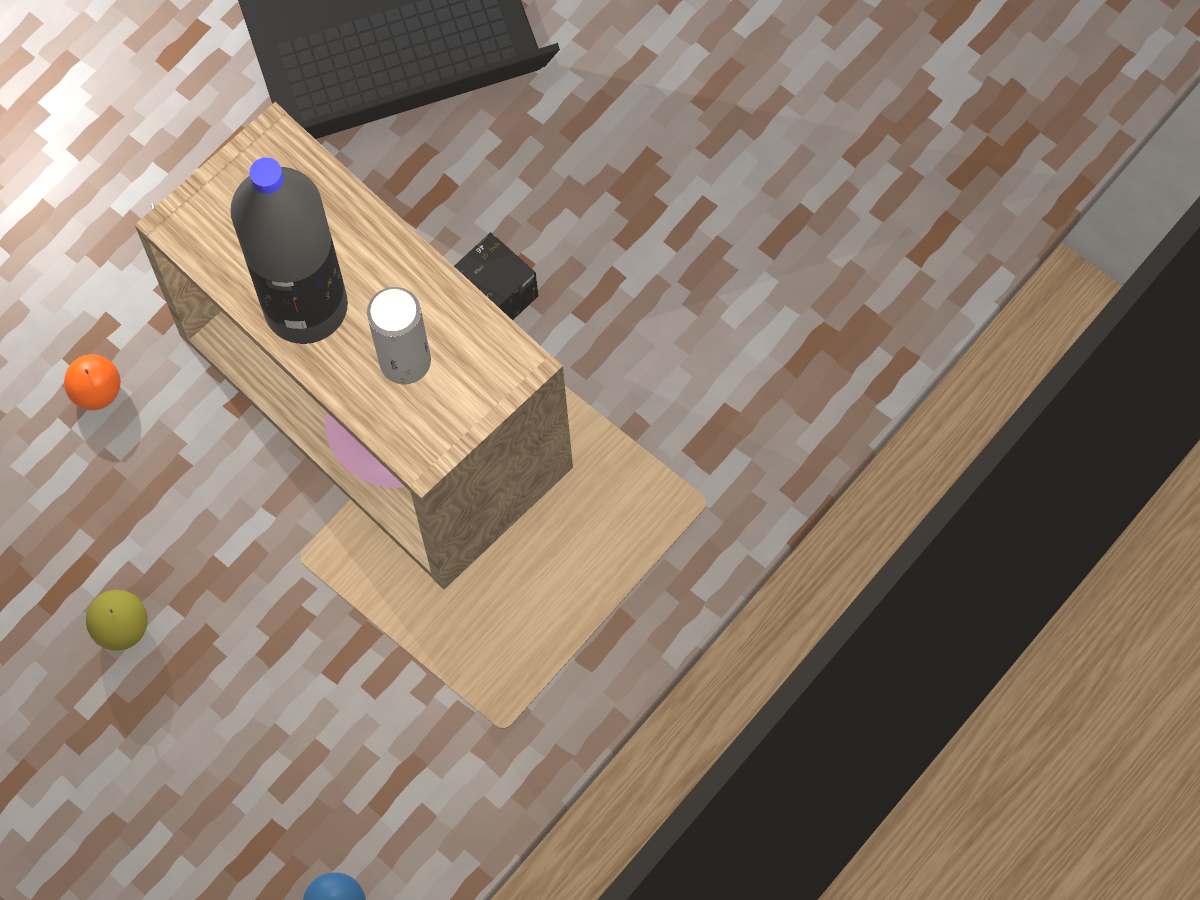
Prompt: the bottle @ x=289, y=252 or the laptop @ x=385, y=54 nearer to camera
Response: the bottle

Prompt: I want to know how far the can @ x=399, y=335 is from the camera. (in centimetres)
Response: 287 centimeters

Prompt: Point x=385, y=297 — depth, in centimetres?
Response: 288 centimeters

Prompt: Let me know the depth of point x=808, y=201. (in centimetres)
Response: 339 centimeters

